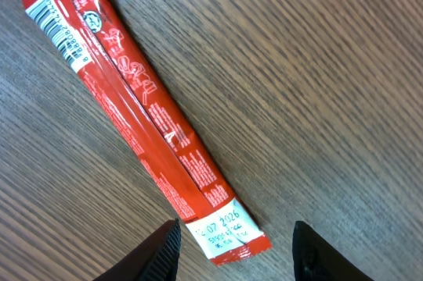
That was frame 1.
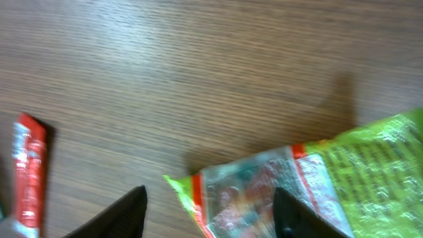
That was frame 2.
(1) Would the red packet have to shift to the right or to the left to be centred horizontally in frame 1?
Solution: Right.
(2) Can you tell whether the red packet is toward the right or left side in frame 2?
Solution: Left.
